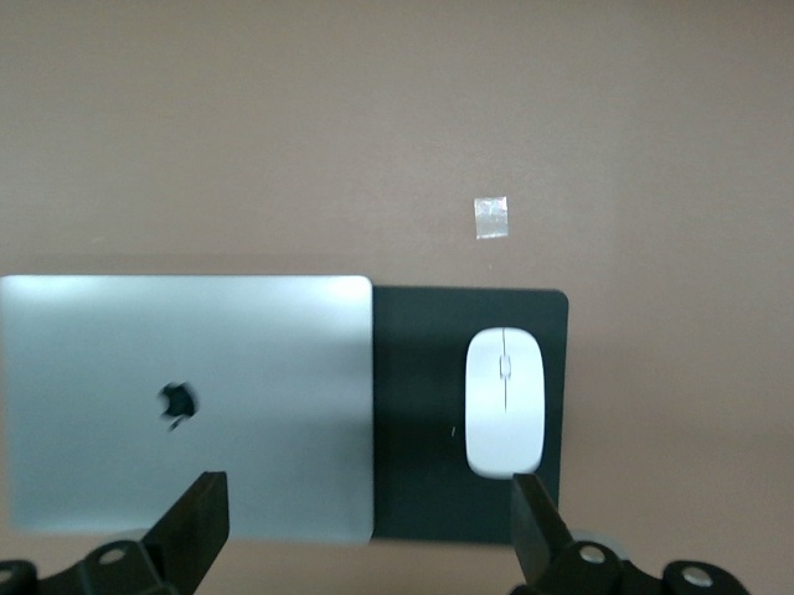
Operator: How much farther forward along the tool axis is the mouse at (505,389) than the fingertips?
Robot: 201 mm
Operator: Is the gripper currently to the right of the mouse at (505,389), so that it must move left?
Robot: No
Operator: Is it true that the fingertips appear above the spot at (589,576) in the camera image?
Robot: Yes
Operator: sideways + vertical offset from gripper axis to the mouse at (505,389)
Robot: Right: 90 mm, then down: 22 mm
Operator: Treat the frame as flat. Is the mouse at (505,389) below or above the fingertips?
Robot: Above
